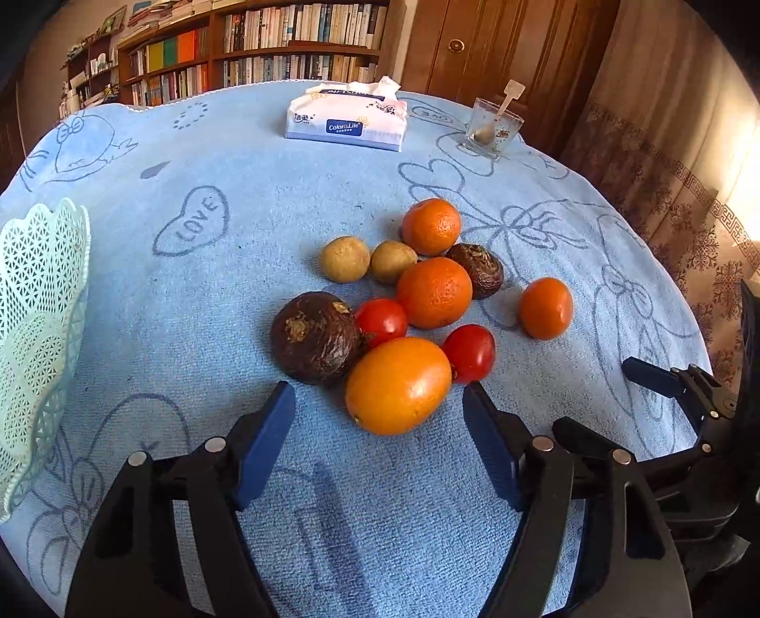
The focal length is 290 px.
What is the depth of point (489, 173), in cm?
30.1
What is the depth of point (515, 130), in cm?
30.6
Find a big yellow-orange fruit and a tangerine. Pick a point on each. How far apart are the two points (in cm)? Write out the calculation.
Big yellow-orange fruit: pixel (402, 378), depth ≈ 10.3 cm
Tangerine: pixel (433, 290), depth ≈ 13.5 cm
Gap in the image plane ≈ 3.8 cm
Depth gap = 13.5 - 10.3 = 3.2 cm
Distance = sqrt(gap in the image plane^2 + depth gap^2) = sqrt(3.8^2 + 3.2^2) = 5.0 cm
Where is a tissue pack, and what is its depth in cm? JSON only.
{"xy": [360, 114], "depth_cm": 25.1}
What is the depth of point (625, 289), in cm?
21.9
